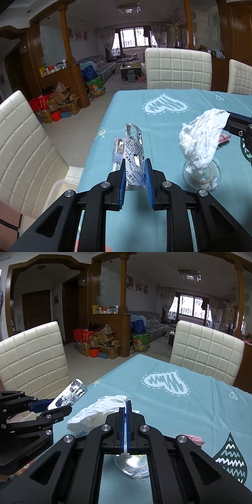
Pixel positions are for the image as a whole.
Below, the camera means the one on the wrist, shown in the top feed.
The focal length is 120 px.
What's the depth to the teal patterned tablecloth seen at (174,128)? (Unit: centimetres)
30.2
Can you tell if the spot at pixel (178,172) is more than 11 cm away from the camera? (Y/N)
Y.
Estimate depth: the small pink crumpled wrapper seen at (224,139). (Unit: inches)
8.5
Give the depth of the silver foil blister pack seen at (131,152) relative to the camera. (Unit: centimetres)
12.3
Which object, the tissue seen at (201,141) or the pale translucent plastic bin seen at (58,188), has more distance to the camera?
pale translucent plastic bin
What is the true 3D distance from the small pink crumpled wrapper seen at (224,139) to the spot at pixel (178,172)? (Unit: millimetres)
150
